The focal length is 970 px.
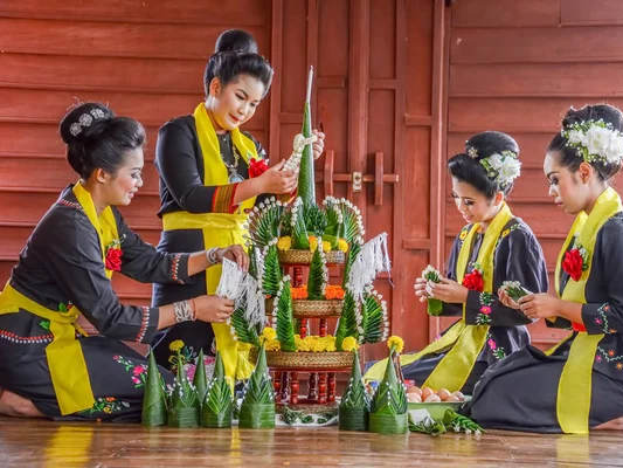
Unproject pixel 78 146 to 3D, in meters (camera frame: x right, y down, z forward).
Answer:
(-0.88, -0.33, 3.67)

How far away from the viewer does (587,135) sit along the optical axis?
11.7 feet

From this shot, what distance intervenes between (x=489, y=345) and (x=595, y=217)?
83cm

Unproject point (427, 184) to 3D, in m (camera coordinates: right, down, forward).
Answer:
(0.67, -0.29, 5.63)

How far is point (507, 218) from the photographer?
13.6 feet

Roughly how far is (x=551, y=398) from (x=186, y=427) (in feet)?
4.27

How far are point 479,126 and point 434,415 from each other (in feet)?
8.17

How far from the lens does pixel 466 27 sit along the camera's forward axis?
568 cm

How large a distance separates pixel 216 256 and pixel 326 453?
3.65 feet

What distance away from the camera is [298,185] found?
12.1 feet

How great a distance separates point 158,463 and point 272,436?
58cm

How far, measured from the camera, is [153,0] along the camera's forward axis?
5.71m

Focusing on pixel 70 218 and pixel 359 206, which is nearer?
pixel 70 218

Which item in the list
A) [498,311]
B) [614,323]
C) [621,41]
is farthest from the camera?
[621,41]

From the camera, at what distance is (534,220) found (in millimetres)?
5653

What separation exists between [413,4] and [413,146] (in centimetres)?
83

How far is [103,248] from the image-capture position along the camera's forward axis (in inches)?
146

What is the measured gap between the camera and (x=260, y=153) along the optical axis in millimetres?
4186

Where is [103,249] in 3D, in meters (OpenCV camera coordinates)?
(-0.80, 0.06, 3.71)

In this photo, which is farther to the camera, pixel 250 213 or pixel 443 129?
pixel 443 129

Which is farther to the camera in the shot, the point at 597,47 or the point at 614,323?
the point at 597,47

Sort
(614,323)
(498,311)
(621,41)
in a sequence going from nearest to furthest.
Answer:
(614,323), (498,311), (621,41)

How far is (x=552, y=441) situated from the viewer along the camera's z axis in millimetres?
3239
